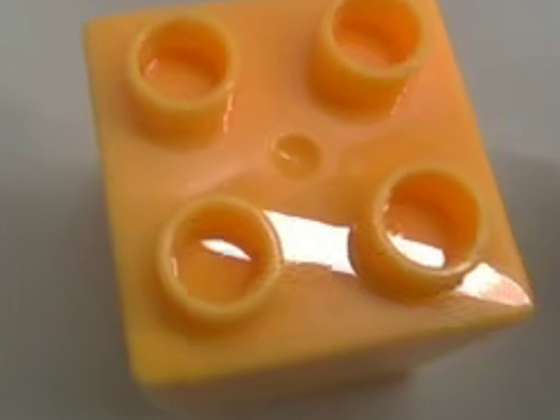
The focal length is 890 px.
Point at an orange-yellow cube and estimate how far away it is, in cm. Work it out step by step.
Position in the image: (294, 179)
Endpoints: (108, 215), (486, 160)
Span in pixels = sqrt((486 - 108)**2 + (215 - 160)**2) = 382 px
True span ~ 3.4 cm
Distance = focal length * true span / span in pixels = 890 * 3.4 / 382 = 7.9 cm
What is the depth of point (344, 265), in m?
0.07
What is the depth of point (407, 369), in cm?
8.6
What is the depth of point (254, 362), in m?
0.07
